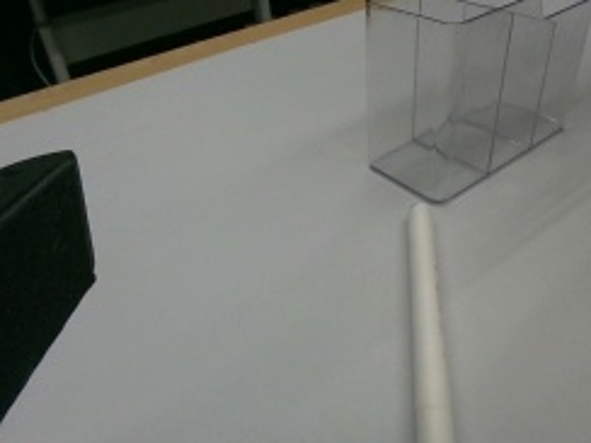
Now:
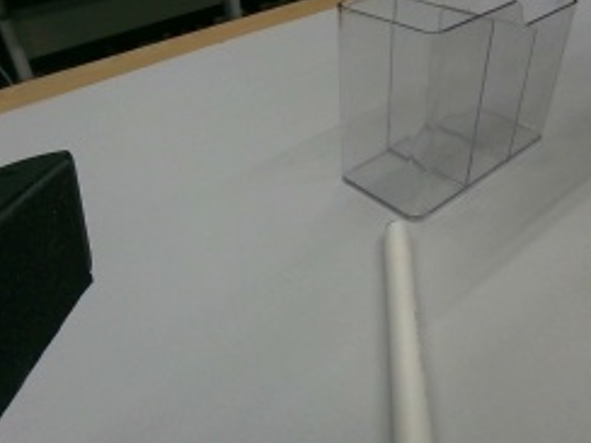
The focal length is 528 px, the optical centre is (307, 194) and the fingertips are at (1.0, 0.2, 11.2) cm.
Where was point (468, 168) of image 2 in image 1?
[490, 157]
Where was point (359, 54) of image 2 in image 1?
[385, 47]
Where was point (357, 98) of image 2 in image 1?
[383, 90]
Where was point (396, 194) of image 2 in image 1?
[419, 181]
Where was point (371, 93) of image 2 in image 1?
[397, 86]
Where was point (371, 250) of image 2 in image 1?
[395, 234]
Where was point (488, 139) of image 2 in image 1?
[509, 130]
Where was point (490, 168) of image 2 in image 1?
[511, 157]
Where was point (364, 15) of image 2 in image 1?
[391, 10]
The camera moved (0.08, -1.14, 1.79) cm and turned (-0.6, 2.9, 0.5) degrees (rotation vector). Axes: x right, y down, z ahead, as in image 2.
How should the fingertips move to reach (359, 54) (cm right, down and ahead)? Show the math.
Match in image 1: (385, 47)
Lens distortion: small
Corrected for the turn = (385, 47) rotated by (0.6, -2.9, -0.5) degrees = (357, 41)
Parallax in y = 41 - 54 = -13 px
Pixels from centre = 41 - 194 = -153 px
Depth = (focal length * move down - pixels from centre * move ahead) / parallax = (528 * (-1.14) - (-153) * 1.79) / (-13) = (-601.92 - (-273.87)) / (-13) = -328.05 / (-13) = 25.2 cm
Right of the camera = (x - centre x) * depth / focal length = (359 - 307) * 25.2 / 528 = 2.5 cm
Down from the camera = (y - centre y) * depth / focal length = (54 - 194) * 25.2 / 528 = -6.7 cm
From the fingertips = (right, down, depth) - fingertips = (2.5, -6.7, 25.2) - (1.0, 0.2, 11.2) = (1.5, -6.9, 14.0) cm
Between the fingers? no
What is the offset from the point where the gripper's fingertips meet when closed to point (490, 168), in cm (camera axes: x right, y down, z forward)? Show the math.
Match in image 1: (511, 157)
Lens distortion: small
Corrected for the turn = (511, 157) rotated by (0.6, -2.9, -0.5) degrees = (481, 151)
Parallax in y = 151 - 168 = -17 px
Pixels from centre = 151 - 194 = -43 px
Depth = (focal length * move down - pixels from centre * move ahead) / parallax = (528 * (-1.14) - (-43) * 1.79) / (-17) = (-601.92 - (-76.97)) / (-17) = -524.95 / (-17) = 30.9 cm
Right of the camera = (x - centre x) * depth / focal length = (490 - 307) * 30.9 / 528 = 10.7 cm
Down from the camera = (y - centre y) * depth / focal length = (168 - 194) * 30.9 / 528 = -1.5 cm
From the fingertips = (right, down, depth) - fingertips = (10.7, -1.5, 30.9) - (1.0, 0.2, 11.2) = (9.7, -1.7, 19.7) cm
Between the fingers? no
